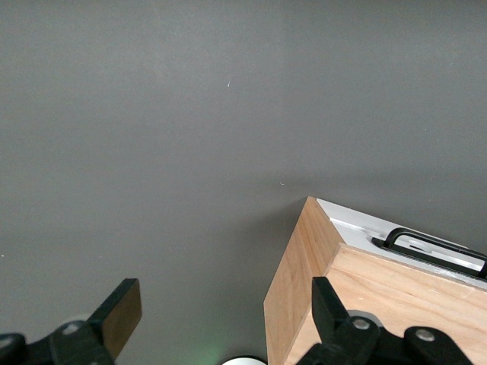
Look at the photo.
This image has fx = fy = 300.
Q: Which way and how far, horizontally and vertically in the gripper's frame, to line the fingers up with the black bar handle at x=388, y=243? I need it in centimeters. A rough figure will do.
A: 21 cm right, 4 cm down
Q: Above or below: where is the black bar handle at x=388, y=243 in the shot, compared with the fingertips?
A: above
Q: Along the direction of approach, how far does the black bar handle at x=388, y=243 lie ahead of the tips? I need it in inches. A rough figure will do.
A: 10 in
